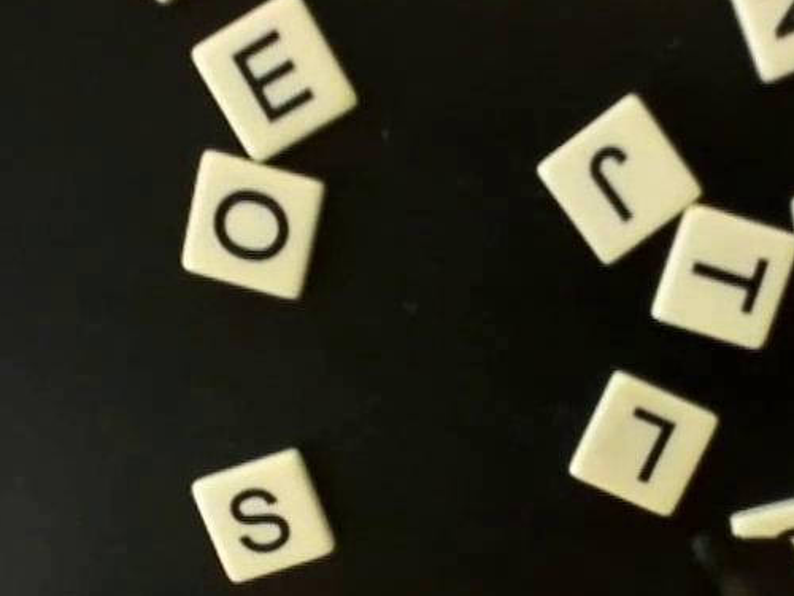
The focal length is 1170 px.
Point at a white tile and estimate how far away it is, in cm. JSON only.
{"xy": [615, 172], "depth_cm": 17.9}
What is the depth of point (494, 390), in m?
0.190
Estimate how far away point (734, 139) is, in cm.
18.0
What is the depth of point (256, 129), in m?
0.178
